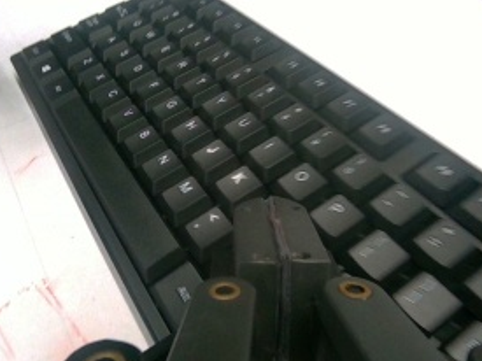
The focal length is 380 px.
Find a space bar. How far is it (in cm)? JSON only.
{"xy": [149, 242], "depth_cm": 13.7}
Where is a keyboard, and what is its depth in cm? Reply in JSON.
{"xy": [198, 120], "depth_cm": 16.8}
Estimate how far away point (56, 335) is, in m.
0.14
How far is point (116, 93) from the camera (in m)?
0.19
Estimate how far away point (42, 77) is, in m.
0.21
